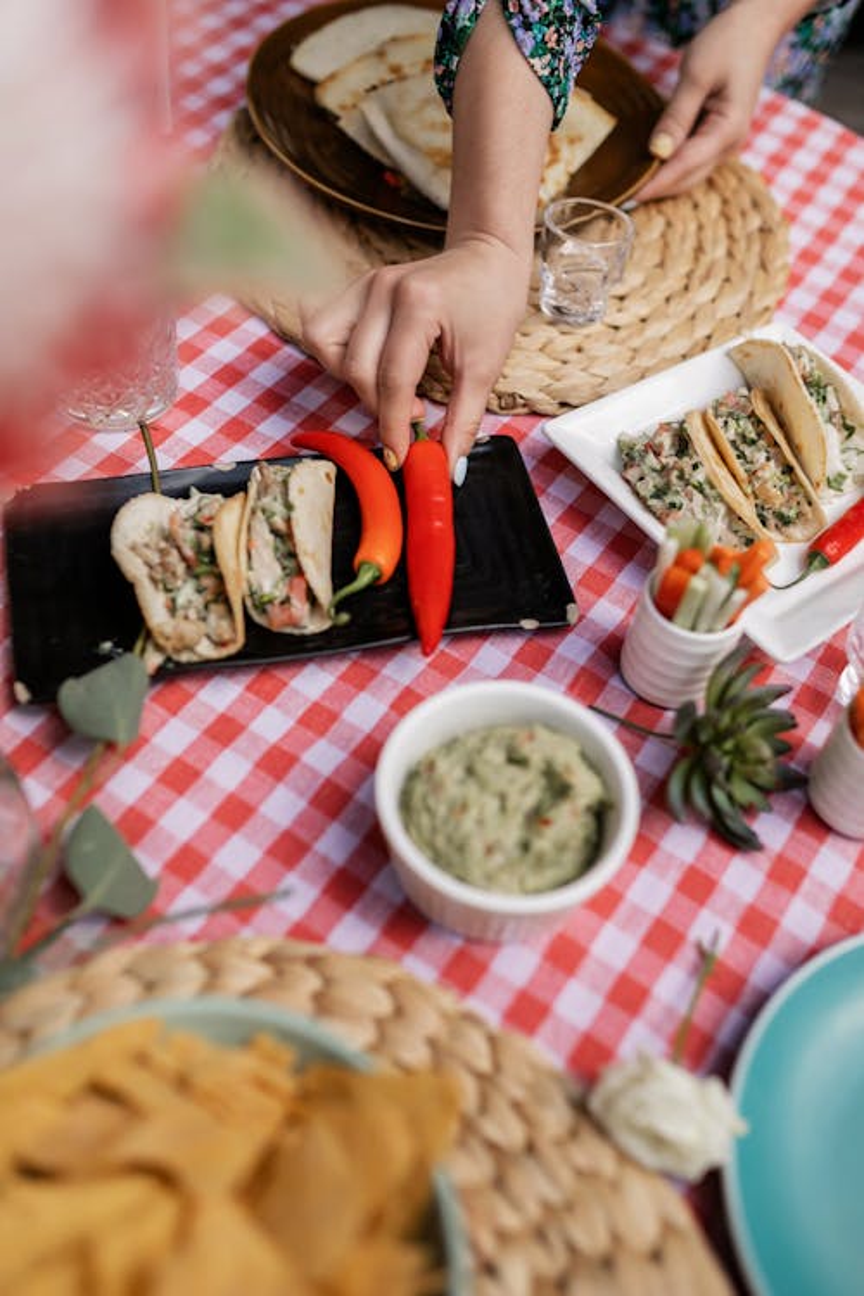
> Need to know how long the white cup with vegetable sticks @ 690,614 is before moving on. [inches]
about 3.3 inches
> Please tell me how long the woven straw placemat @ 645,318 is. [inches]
about 13.9 inches
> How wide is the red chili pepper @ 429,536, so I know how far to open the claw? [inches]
about 1.0 inches
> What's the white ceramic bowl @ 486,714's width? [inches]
about 4.7 inches
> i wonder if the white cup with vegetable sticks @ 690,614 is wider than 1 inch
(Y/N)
Y
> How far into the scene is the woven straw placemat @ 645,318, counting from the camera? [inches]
about 40.0 inches
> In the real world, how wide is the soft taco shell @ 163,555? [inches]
about 2.3 inches
